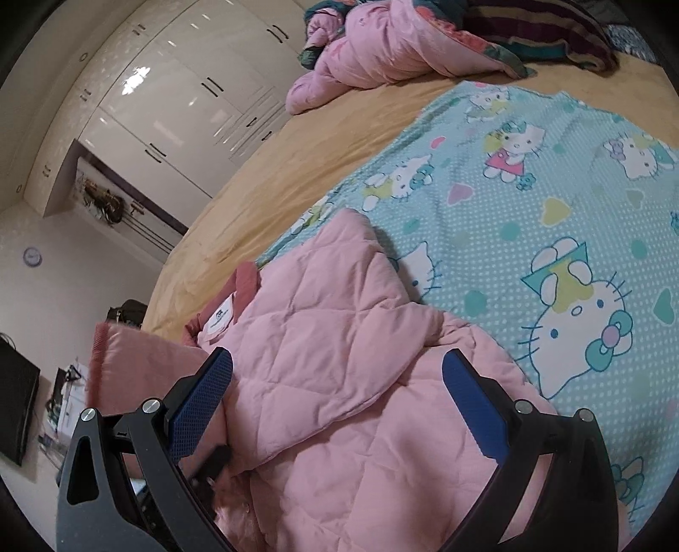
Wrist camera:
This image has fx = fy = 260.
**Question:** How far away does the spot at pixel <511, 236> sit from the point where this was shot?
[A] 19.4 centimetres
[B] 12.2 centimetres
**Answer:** A

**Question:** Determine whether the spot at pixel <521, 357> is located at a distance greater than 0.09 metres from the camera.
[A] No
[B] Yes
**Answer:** B

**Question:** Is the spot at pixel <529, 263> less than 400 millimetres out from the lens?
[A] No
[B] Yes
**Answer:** B

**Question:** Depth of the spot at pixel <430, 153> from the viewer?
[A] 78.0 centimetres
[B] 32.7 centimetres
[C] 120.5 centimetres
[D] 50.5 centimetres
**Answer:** B

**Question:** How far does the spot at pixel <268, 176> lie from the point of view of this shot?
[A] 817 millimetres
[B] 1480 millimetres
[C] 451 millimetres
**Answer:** A

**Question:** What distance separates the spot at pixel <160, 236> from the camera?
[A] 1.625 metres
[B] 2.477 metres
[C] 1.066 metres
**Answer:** B

